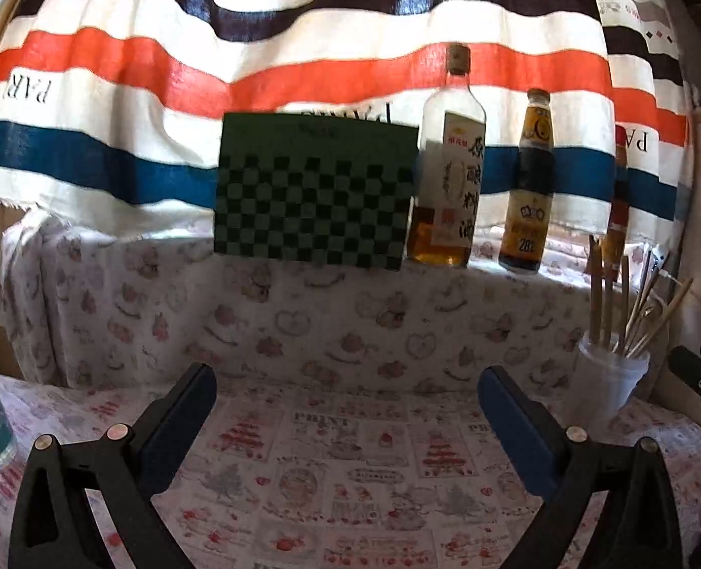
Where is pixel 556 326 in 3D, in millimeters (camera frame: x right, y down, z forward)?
(258, 54, 325)

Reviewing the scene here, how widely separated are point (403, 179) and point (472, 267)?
13.4cm

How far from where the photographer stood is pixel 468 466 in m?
0.22

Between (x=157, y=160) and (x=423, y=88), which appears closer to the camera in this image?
(x=157, y=160)

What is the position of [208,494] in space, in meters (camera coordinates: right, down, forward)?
(-0.099, 0.149, 0.165)

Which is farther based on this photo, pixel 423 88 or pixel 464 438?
pixel 423 88

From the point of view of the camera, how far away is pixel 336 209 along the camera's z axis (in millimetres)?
257

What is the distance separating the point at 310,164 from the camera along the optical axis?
244 mm

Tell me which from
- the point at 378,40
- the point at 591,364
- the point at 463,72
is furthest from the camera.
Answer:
the point at 378,40

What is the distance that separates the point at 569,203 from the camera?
310mm

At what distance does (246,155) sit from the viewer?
0.784 ft

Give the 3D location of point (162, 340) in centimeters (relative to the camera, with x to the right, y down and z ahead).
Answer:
(-20.9, 6.4, 29.8)

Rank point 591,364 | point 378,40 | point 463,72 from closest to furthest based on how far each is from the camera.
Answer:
1. point 591,364
2. point 463,72
3. point 378,40

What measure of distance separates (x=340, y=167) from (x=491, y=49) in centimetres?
27.1

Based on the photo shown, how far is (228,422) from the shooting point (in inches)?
9.76

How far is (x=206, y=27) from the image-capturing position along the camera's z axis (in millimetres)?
258

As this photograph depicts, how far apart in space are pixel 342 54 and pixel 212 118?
169mm

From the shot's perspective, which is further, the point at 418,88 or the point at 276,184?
the point at 418,88

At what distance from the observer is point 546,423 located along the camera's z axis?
6.8cm

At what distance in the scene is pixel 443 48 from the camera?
0.28 metres

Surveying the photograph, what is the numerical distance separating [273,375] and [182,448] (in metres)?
0.25

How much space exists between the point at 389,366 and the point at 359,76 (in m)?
0.34

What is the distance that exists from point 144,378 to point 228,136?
294 mm
